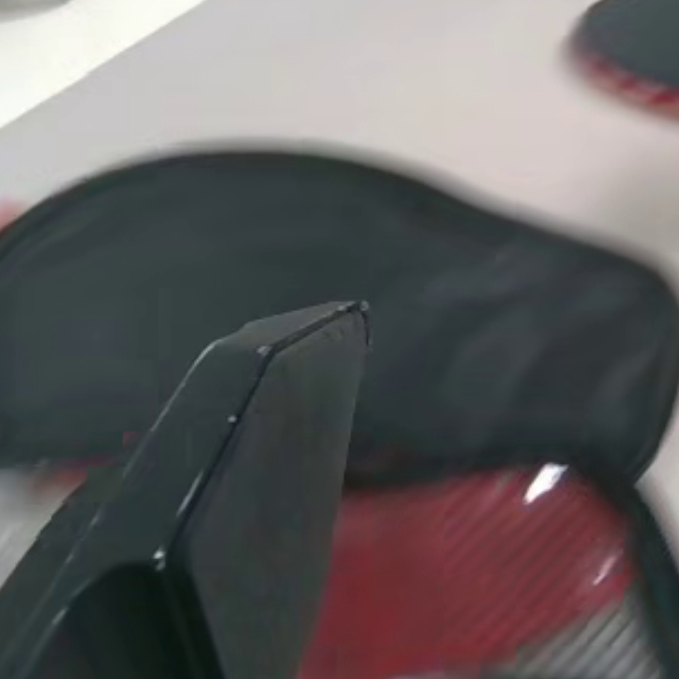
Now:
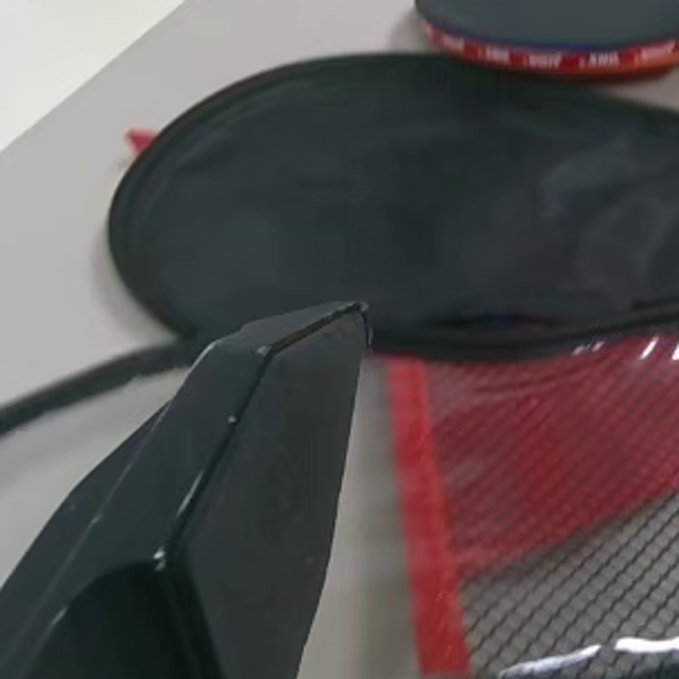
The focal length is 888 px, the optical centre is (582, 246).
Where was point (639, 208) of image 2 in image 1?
[513, 330]
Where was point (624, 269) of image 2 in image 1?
[487, 395]
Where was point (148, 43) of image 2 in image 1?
[37, 116]
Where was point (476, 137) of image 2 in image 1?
[358, 241]
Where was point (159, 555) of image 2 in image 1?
on the gripper
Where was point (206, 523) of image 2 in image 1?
on the gripper
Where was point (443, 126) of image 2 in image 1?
[325, 227]
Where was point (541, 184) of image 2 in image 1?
[416, 296]
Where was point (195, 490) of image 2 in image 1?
on the gripper
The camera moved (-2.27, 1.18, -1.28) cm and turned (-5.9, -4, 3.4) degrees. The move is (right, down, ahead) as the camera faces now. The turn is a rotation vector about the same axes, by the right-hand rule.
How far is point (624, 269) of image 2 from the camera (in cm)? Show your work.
In image 1: (487, 395)
Lens distortion: small
Without the rotation = (487, 395) rotated by (5.9, 4, -3.4) degrees = (556, 305)
Shift in x = 556 - 624 = -68 px
Pixels from centre = 556 - 582 = -26 px
Depth = (focal length * move right - pixels from centre * move ahead) / shift = (888 * (-2.27) - (-26) * (-1.28)) / (-68) = (-2015.76 - 33.28) / (-68) = -2049.04 / (-68) = 30.1 cm
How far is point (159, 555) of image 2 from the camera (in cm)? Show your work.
In image 1: it moves with the camera, so can't triangulate
Estimated depth ≈ 5.8 cm
